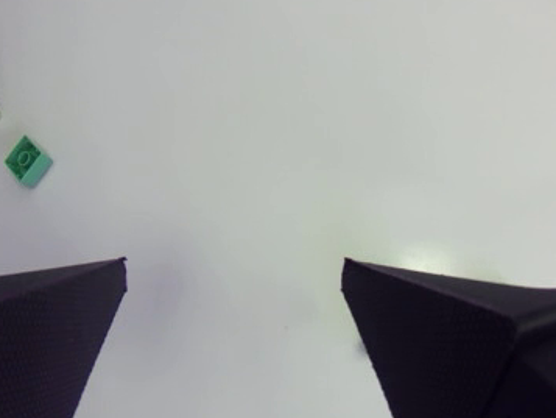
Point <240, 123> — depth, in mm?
approx. 272 mm

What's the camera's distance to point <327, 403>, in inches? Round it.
approx. 9 in

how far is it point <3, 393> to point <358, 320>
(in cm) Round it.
approx. 10 cm

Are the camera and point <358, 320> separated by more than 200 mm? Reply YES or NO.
NO

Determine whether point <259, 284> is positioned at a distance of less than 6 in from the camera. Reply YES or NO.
NO

